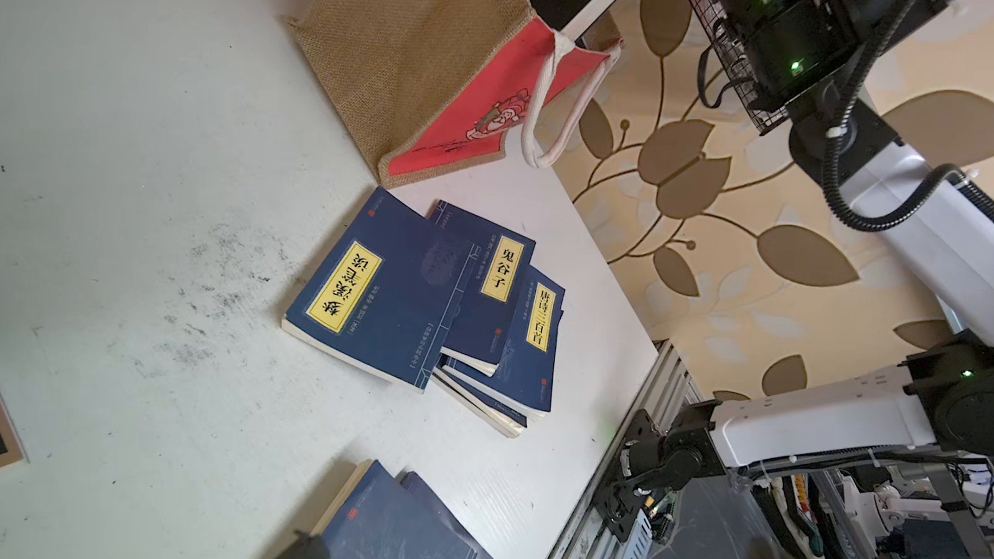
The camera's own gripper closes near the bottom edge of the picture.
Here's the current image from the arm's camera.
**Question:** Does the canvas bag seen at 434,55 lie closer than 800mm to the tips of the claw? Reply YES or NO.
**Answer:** YES.

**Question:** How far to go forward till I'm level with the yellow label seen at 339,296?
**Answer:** Approx. 0.278m.

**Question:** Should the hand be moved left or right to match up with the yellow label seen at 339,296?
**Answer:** Left.

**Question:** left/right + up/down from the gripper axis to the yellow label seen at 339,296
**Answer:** 0.174m to the left, 0.061m down.

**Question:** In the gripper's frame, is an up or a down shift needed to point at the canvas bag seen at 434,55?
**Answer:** Up.

